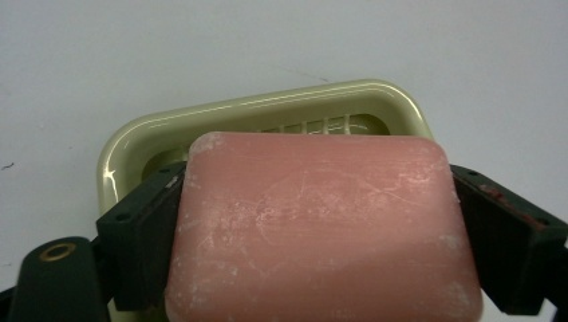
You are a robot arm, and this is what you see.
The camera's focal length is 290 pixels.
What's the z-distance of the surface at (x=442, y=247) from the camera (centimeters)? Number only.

6.6

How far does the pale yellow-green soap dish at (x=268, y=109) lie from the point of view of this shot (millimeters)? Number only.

111

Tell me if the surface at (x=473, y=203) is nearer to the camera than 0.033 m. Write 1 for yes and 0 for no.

0

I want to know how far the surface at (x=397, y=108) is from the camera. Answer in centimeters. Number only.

12.0

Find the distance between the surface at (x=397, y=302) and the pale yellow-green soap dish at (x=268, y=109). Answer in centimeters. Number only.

7.7

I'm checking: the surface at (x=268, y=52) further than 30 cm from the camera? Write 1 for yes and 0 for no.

0

